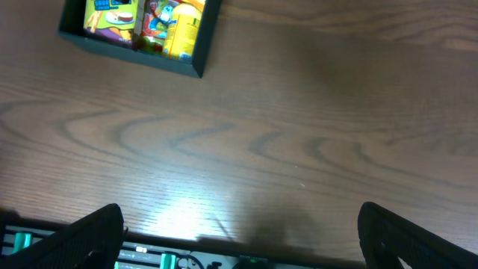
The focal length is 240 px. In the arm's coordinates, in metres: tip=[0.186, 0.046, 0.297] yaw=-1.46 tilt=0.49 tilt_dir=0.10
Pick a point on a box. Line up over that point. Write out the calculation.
Box: pixel (98, 45)
Where the gripper would land: (237, 165)
Gap right in the picture ≈ -0.205 m
Gap up in the picture ≈ 0.181 m
Picture right, in the arm's axes = (cos(yaw), sin(yaw)) = (cos(-1.46), sin(-1.46)) = (0.111, -0.994)
Picture up, in the arm's axes = (-sin(yaw), cos(yaw)) = (0.994, 0.111)
Move = gap right × picture right + gap up × picture up = -0.205 × (0.111, -0.994) + 0.181 × (0.994, 0.111) = (0.157, 0.224) m
New position = tip + move = (0.186, 0.046) + (0.157, 0.224) = (0.343, 0.270) m
Distance to move = √(0.157² + 0.224²) = 0.274 m
Lined up before the move (within 0.02 m)? 0.274 ≥ 0.02, so no
